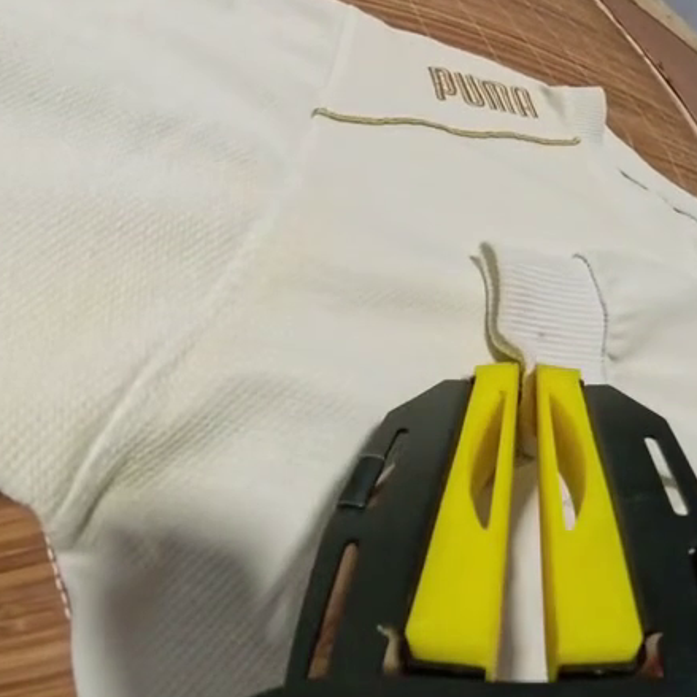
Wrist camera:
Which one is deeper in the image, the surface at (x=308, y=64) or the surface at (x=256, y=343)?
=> That's the surface at (x=308, y=64).
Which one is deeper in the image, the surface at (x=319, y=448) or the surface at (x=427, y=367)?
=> That's the surface at (x=427, y=367).
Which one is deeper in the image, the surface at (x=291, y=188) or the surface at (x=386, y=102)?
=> That's the surface at (x=386, y=102).
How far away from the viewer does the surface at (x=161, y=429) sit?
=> Looks like 129mm.
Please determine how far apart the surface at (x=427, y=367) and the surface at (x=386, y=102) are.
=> About 143mm, straight-line.
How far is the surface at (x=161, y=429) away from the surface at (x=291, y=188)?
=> approx 100mm
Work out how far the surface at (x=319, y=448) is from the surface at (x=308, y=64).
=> It's about 181mm.
